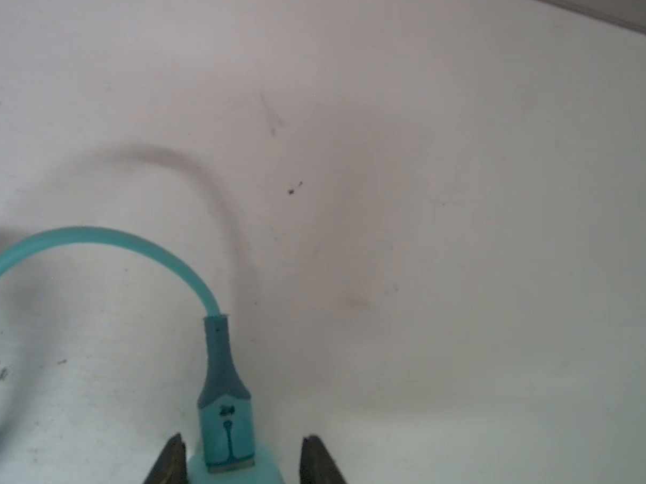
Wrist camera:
I'd like the distance from the camera to the spot at <120, 483>. Answer: 0.094 metres
Can you estimate how far the spot at <120, 483> is from the spot at <643, 289>? Answer: 0.200 metres
Can you tell how far the spot at <43, 41> is from the camera? Answer: 0.087 metres
Find the depth of the spot at <341, 202>. Answer: 0.121 metres
Is it more than 0.2 metres from the camera to the spot at <64, 160>? (Y/N) Answer: N
Where along the depth axis is the spot at <136, 386>, counting from the camera? Answer: 0.096 metres
What's the depth to the spot at <635, 323>? Answer: 0.167 metres
At what distance from the camera does the spot at <643, 289> appear? Answer: 0.168 metres
